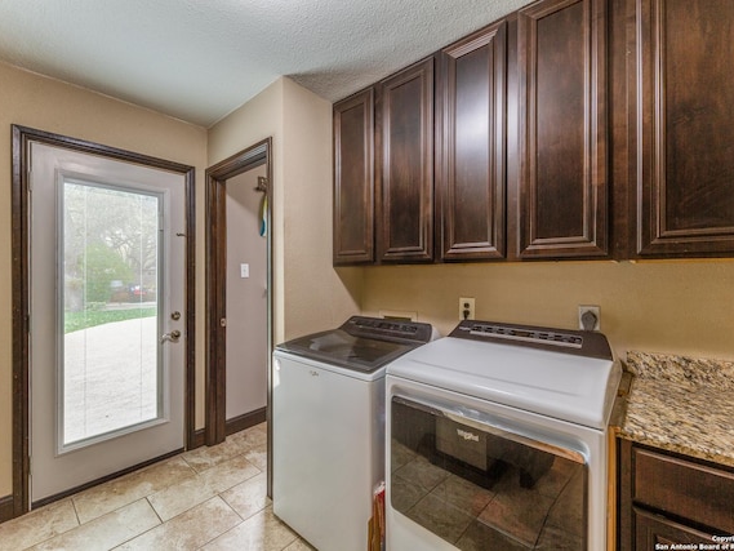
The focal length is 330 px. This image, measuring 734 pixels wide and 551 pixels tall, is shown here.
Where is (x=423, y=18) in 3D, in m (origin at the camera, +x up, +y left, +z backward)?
(1.09, -0.24, -1.43)

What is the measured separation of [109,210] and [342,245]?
4.80 ft

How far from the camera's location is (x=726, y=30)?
1.03 m

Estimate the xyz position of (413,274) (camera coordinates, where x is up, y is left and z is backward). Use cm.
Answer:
(1, -28, -207)

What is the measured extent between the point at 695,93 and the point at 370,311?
1.76 metres

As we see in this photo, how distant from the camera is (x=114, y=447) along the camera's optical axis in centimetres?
202

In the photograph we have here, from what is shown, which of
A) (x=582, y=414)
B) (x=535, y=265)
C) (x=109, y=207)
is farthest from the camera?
(x=109, y=207)

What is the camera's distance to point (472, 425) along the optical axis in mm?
1111

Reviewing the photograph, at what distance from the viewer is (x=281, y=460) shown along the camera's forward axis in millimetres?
1709

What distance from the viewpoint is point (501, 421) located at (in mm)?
1064

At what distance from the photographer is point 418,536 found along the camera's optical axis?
1.25 meters

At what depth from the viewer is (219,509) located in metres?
1.81

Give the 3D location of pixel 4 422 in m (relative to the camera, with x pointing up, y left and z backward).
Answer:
(-0.76, 1.88, -1.65)

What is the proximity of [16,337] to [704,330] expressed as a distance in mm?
3112

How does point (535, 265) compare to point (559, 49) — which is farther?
point (535, 265)

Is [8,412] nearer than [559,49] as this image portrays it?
No

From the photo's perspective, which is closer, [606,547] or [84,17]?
[606,547]

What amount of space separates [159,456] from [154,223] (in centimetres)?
158

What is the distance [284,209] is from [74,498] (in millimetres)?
2042

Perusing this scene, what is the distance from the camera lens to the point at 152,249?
2.19m

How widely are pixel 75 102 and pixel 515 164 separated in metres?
2.39

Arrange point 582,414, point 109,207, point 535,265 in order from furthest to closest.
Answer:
point 109,207, point 535,265, point 582,414

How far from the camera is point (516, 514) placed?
1.04 metres
